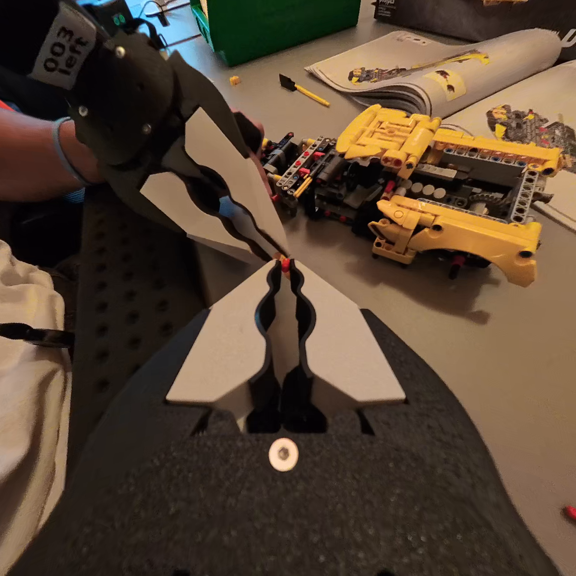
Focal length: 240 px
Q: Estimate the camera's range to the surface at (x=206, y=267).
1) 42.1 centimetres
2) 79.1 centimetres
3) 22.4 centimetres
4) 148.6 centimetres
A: 3)
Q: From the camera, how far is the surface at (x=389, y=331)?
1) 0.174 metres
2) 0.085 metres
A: 2)
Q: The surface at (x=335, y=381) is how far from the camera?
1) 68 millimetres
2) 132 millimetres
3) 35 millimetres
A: 1)
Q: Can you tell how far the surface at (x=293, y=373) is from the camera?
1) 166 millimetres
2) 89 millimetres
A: 1)
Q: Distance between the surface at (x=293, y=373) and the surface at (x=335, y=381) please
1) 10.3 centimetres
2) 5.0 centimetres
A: 1)
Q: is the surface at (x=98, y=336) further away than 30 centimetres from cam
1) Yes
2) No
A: 2)
